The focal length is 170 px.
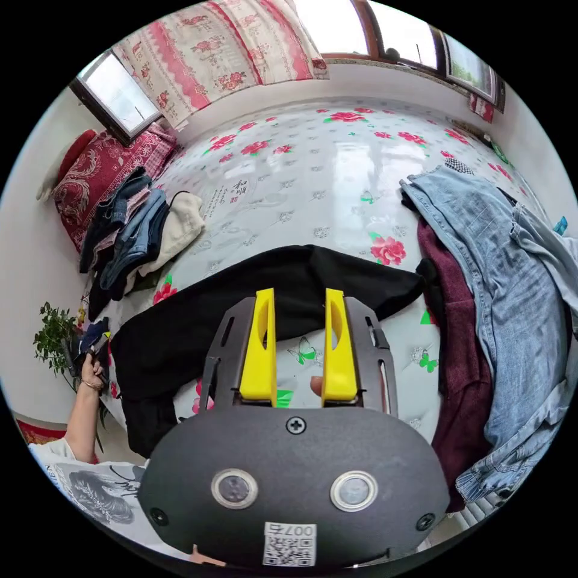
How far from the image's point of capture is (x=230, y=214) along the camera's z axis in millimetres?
491

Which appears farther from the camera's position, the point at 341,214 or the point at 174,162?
the point at 174,162

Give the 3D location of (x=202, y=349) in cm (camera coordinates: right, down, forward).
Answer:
(-19.3, 12.3, 33.5)

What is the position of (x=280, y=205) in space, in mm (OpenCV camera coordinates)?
(-24, -256, 446)

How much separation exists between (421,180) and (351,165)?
23.0 cm

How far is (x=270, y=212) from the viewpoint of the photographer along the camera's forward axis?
0.446 m

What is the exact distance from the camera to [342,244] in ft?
1.194

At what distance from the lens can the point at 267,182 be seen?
0.498 meters

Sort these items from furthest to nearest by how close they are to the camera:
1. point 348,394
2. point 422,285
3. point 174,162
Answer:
point 174,162, point 422,285, point 348,394

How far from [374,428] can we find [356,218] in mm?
429

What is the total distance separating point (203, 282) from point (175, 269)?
18.0cm

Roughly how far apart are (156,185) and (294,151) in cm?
107.7

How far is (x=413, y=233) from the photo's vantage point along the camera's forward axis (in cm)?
32.9

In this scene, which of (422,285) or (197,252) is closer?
(422,285)

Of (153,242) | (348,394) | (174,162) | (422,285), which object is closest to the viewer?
(348,394)

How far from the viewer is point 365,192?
395 millimetres

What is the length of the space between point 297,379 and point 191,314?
0.999ft

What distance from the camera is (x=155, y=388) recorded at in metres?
0.325

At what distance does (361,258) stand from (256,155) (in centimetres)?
66.1

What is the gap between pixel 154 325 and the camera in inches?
15.83

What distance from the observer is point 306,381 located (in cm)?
29.4

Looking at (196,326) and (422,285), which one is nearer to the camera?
(422,285)

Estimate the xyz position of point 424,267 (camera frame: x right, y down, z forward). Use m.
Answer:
(0.278, -0.055, 0.280)
